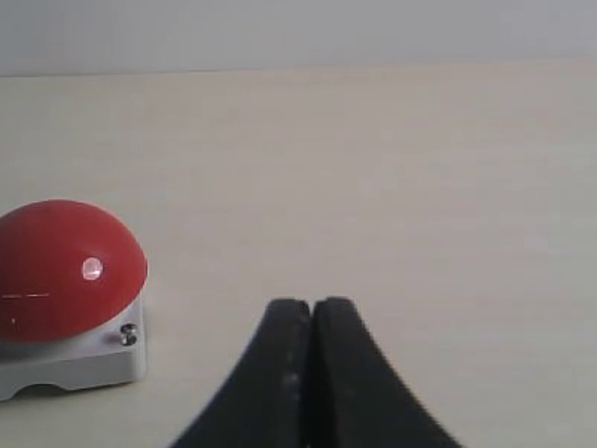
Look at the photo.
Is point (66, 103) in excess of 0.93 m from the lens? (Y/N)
N.
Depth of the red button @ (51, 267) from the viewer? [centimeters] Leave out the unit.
34.8
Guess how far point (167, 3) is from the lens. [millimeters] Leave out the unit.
681
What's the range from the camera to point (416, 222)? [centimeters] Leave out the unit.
50.2
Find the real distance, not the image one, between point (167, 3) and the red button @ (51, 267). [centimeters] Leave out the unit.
40.4
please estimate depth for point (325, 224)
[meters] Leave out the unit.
0.504
